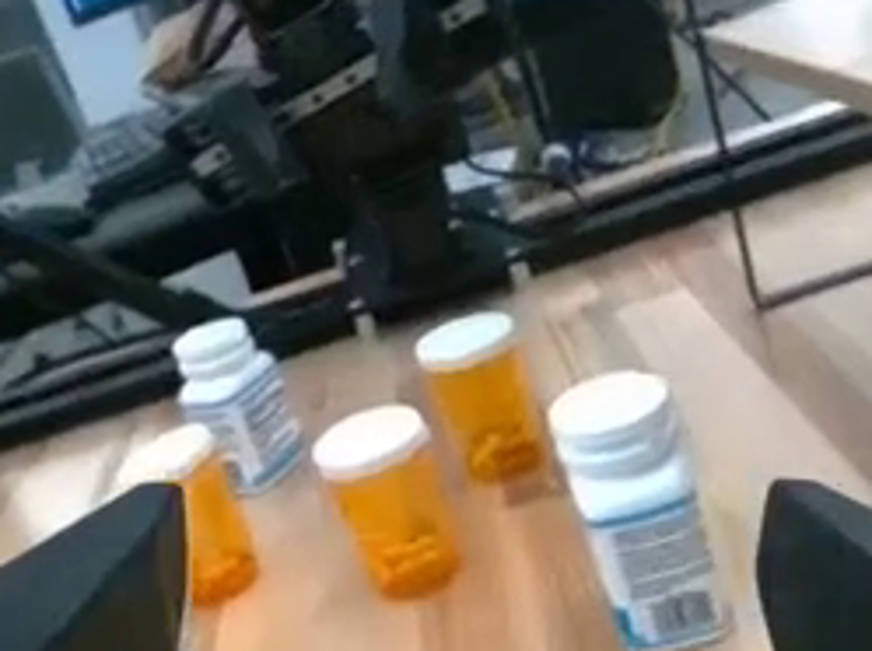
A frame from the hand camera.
Q: Would pushing the white cap at pixel (379, 435) to the left, as seen from the camera, move it toward the white bottle at pixel (614, 421)?
A: no
Q: Held up as a printed transparency and seen from its printed side, which side of the white bottle at pixel (614, 421) would the white cap at pixel (379, 435) be on, left or right?
A: left
